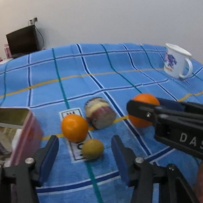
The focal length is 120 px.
[request] What would you say the width of the smaller orange near (75,128) is?
a: 2.4 centimetres
b: 3.7 centimetres
[reply] b: 3.7 centimetres
[request] depth of the small yellow-green fruit near (92,148)
a: 12.9 centimetres
b: 21.3 centimetres
[reply] a: 12.9 centimetres
[request] What's the depth to the smaller orange near (75,128)?
a: 14.3 centimetres
b: 7.5 centimetres
[reply] a: 14.3 centimetres
[request] Could you estimate how far the pink tin box near (25,130) is from the camera?
a: 20.1 centimetres
b: 12.2 centimetres
[reply] b: 12.2 centimetres
